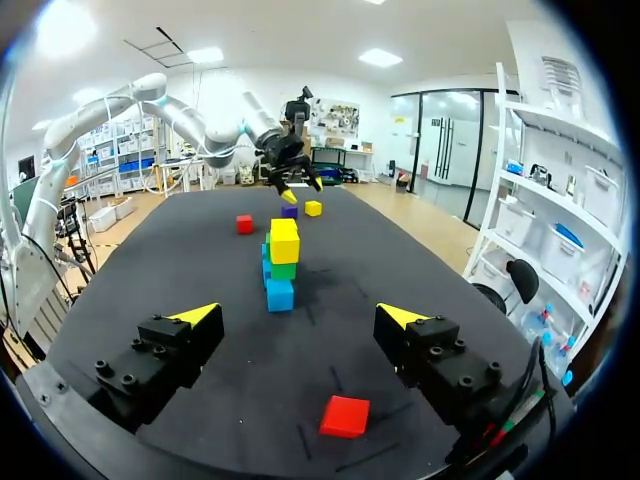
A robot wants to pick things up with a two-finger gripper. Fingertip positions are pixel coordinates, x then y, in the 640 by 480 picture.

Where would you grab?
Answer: [[262, 255], [305, 253]]

